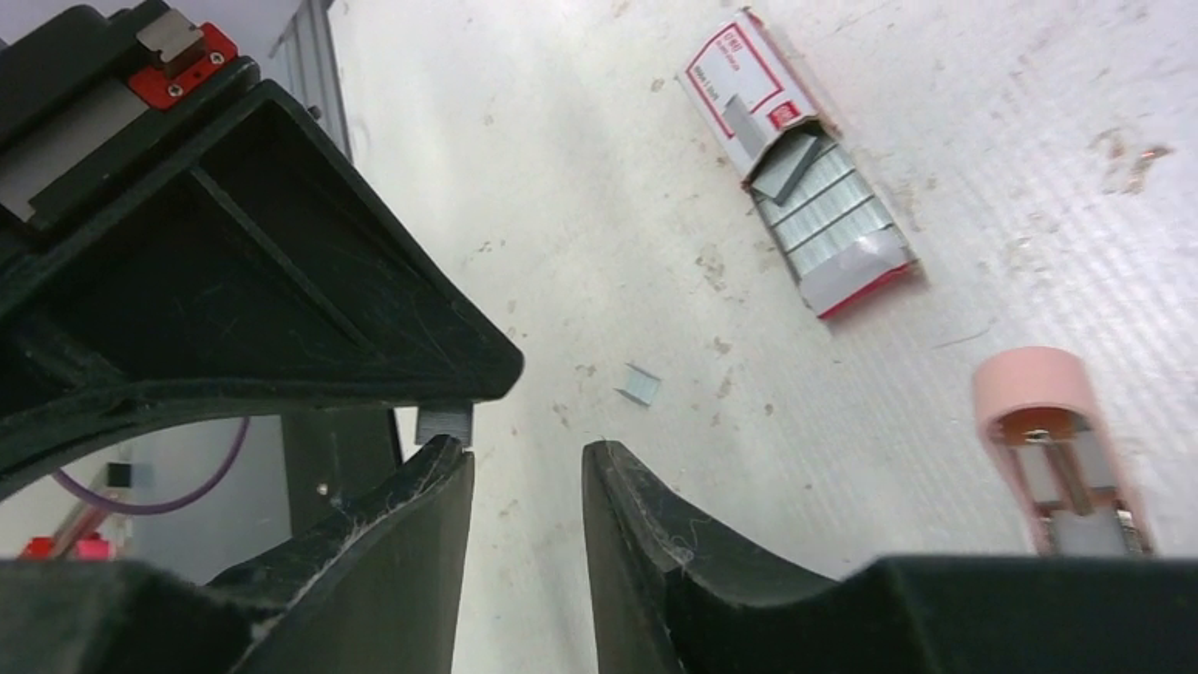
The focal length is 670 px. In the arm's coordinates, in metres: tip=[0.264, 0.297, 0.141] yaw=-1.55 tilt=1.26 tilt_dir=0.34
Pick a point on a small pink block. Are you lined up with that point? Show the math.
Small pink block: at (1064, 435)
Spot straight below the gripper: (786, 488)
Offset right in the picture ≈ 0.089 m
Offset up in the picture ≈ 0.002 m
Picture right, in the arm's axes = (cos(yaw), sin(yaw)) = (cos(-1.55), sin(-1.55)) = (0.021, -1.000)
Picture up, in the arm's axes = (-sin(yaw), cos(yaw)) = (1.000, 0.021)
Move = offset right · picture right + offset up · picture up = 0.089 · (0.021, -1.000) + 0.002 · (1.000, 0.021) = (0.004, -0.089) m
New position = tip + move = (0.264, 0.297) + (0.004, -0.089) = (0.268, 0.208) m
Length of the move = √(0.004² + (-0.089)²) = 0.089 m
Lined up (within 0.02 m)? 0.089 ≥ 0.02, so no
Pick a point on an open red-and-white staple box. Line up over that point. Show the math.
Open red-and-white staple box: at (801, 163)
Spot straight below the gripper: (786, 488)
Offset right in the picture ≈ 0.023 m
Offset up in the picture ≈ 0.117 m
Picture right, in the arm's axes = (cos(yaw), sin(yaw)) = (cos(-1.55), sin(-1.55)) = (0.021, -1.000)
Picture up, in the arm's axes = (-sin(yaw), cos(yaw)) = (1.000, 0.021)
Move = offset right · picture right + offset up · picture up = 0.023 · (0.021, -1.000) + 0.117 · (1.000, 0.021) = (0.117, -0.021) m
New position = tip + move = (0.264, 0.297) + (0.117, -0.021) = (0.381, 0.276) m
Length of the move = √(0.117² + (-0.021)²) = 0.119 m
Lined up before the move (within 0.02 m)? 0.119 ≥ 0.02, so no
